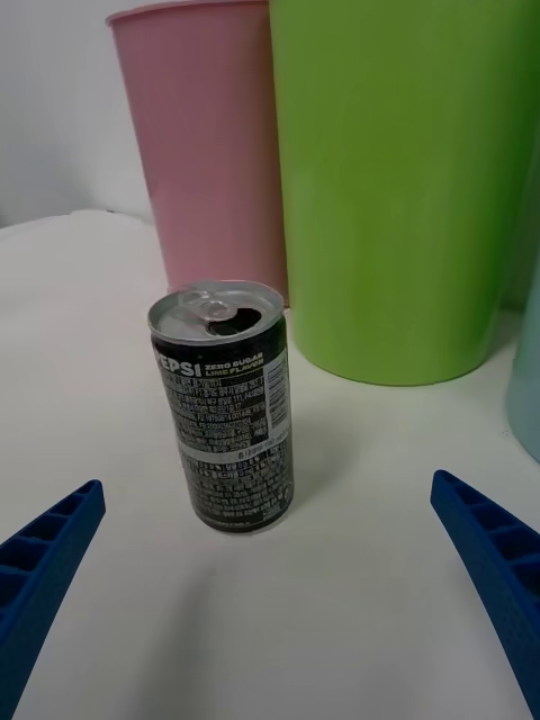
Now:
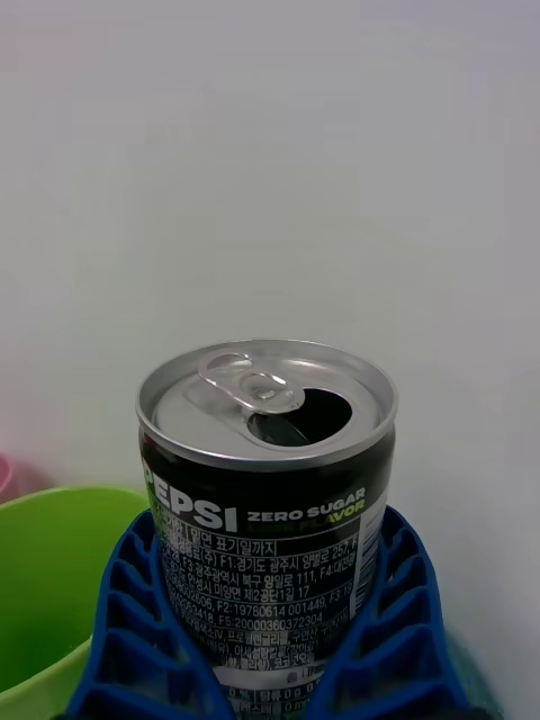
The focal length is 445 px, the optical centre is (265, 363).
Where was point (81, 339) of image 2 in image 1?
out of view
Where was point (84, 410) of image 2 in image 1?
out of view
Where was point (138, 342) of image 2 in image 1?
out of view
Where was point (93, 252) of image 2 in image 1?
out of view
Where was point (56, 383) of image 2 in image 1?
out of view
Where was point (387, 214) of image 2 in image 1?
out of view
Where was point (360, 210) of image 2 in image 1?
out of view
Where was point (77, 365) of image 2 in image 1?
out of view
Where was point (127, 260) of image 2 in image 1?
out of view
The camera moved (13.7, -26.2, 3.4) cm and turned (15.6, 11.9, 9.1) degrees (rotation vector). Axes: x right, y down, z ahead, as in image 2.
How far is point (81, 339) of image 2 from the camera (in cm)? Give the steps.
In image 1: out of view, so can't triangulate
Depth ≈ 31.7 cm
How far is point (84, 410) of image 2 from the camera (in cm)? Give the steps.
In image 1: out of view, so can't triangulate
Depth ≈ 34.4 cm
